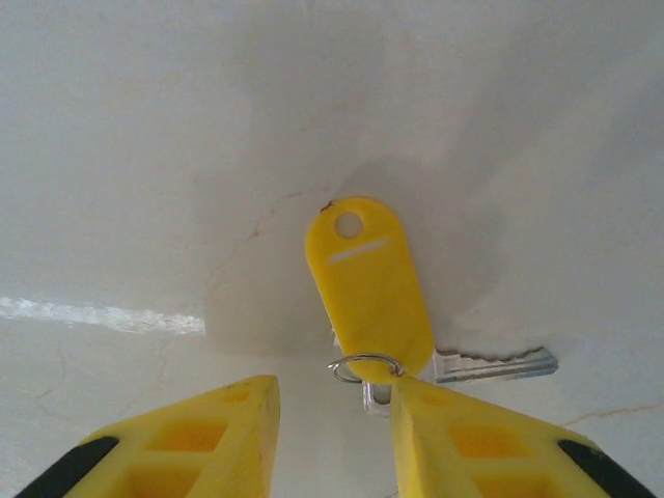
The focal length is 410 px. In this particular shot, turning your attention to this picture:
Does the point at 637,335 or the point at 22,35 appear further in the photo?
the point at 637,335

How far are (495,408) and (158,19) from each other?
0.09 m

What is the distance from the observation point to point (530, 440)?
0.06m

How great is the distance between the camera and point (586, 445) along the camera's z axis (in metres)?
0.06

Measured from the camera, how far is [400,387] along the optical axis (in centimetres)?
8.4

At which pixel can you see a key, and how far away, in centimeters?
[497, 364], 10.8 centimeters

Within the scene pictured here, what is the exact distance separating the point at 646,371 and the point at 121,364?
0.463 feet

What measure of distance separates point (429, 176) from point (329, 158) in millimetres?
22

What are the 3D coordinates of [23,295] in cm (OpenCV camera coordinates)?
(-7.0, 1.1, 9.3)

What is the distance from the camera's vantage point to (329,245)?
0.292ft

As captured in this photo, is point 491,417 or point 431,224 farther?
point 431,224

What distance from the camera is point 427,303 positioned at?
0.10 metres

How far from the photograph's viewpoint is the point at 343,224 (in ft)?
0.29

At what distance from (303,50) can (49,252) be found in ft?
0.23

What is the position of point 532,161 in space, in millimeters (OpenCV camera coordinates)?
(44, -19, 87)

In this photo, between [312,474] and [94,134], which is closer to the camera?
[94,134]

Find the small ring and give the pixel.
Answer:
[365, 366]

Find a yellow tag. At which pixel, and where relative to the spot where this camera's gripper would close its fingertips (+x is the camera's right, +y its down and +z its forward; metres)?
(368,280), offset (0.007, -0.026, -0.002)

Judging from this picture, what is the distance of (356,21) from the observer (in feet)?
0.25

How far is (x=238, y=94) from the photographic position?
7.9 centimetres

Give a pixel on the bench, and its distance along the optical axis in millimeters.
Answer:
[155,156], 82 millimeters
